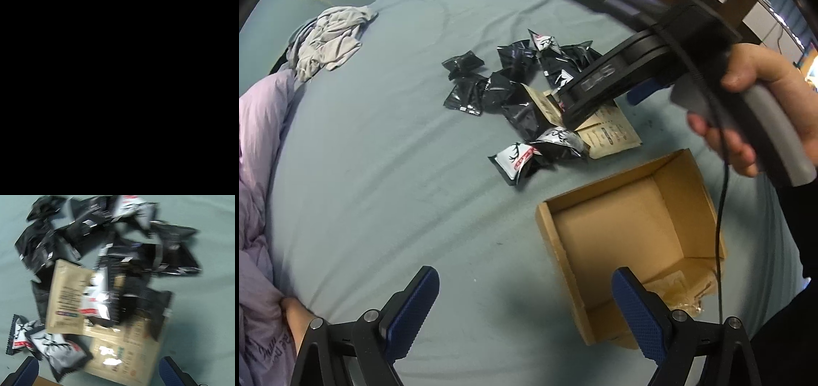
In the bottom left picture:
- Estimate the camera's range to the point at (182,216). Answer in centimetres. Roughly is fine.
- The point at (182,216) lies at roughly 17 centimetres from the camera.
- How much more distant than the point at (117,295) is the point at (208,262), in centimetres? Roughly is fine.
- The point at (208,262) sits deeper in the scene than the point at (117,295), by 3 centimetres.
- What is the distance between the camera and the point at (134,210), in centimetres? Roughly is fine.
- From the viewpoint of this photo, the point at (134,210) is 16 centimetres away.
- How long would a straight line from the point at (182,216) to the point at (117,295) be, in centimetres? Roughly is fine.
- The distance from the point at (182,216) to the point at (117,295) is 15 centimetres.
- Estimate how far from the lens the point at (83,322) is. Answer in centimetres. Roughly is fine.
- The point at (83,322) has a depth from the camera of 15 centimetres.
